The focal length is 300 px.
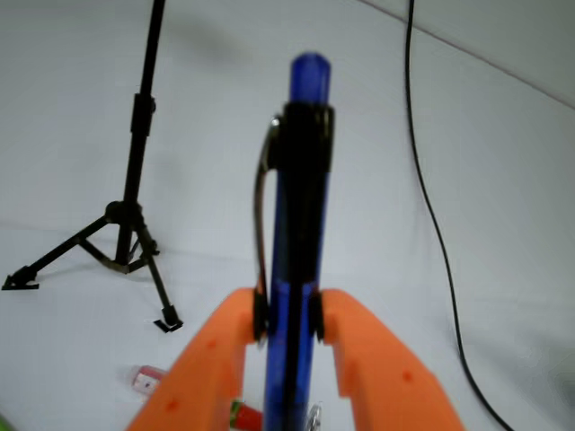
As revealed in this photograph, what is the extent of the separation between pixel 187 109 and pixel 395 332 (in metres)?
0.438

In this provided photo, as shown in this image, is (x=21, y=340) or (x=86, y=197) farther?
(x=86, y=197)

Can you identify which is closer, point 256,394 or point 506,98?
point 256,394

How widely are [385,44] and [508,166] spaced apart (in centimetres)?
32.9

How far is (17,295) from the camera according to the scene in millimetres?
311

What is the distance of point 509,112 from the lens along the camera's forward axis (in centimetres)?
53.8

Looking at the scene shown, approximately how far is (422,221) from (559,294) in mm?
453

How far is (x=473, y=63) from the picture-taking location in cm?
49.6

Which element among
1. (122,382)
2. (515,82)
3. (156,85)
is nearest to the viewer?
(122,382)

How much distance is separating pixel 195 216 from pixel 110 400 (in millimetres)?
273

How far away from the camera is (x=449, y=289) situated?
2.064 feet

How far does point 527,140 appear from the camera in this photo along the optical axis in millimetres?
566

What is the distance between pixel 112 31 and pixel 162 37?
6.0 cm

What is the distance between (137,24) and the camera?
385 mm

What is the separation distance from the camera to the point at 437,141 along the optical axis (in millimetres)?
528

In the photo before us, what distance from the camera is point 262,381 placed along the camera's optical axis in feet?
1.001

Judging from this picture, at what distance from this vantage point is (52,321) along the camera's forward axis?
11.70 inches

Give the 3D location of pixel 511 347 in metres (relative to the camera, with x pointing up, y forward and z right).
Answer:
(-0.214, 0.513, 0.358)

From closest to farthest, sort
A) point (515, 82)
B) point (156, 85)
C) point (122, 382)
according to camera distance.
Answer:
point (122, 382) → point (156, 85) → point (515, 82)

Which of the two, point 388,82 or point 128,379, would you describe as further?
point 388,82

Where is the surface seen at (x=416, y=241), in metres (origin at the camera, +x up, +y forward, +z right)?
(-0.039, 0.586, 0.227)

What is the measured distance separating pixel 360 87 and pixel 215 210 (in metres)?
0.294

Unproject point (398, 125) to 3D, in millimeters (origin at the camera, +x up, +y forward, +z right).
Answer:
(157, 503, 165)
